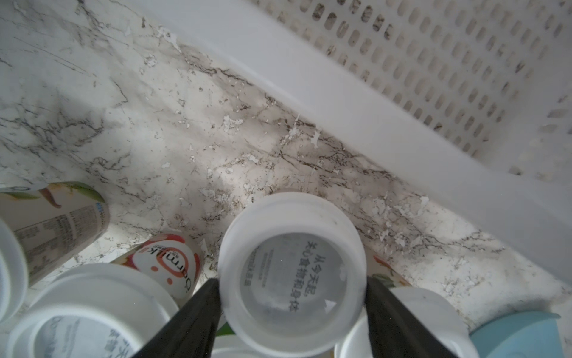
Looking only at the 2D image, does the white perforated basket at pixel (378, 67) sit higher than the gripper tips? Yes.
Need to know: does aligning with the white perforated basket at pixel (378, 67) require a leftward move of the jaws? No.
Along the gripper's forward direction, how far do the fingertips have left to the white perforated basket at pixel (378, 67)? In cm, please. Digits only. 9.7
